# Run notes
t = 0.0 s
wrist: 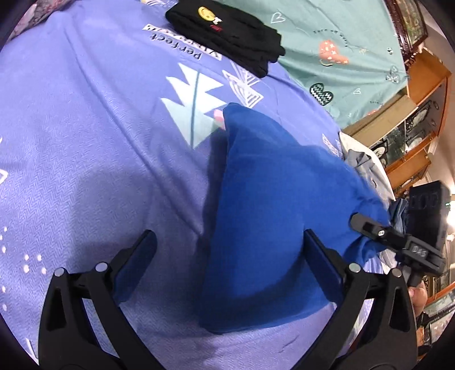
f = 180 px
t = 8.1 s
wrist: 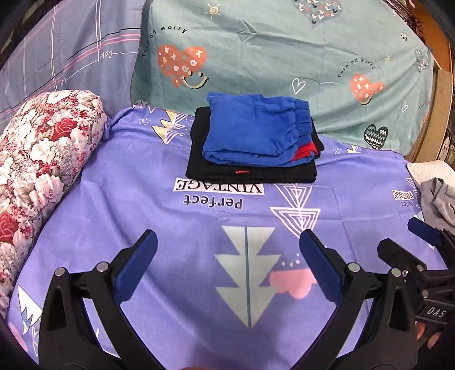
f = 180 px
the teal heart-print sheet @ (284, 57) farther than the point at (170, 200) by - 6.9 cm
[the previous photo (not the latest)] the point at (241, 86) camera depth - 30.8 cm
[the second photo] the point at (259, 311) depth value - 18.3 cm
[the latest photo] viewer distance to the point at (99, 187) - 29.9 cm
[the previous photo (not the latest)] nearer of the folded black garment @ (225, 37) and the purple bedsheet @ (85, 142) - the purple bedsheet
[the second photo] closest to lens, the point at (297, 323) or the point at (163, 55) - the point at (297, 323)
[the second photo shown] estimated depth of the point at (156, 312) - 16.7 cm
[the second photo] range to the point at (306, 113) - 29.8 cm
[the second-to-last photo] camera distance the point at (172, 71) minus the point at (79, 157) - 11.0 cm
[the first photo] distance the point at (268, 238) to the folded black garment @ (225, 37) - 35.4 cm
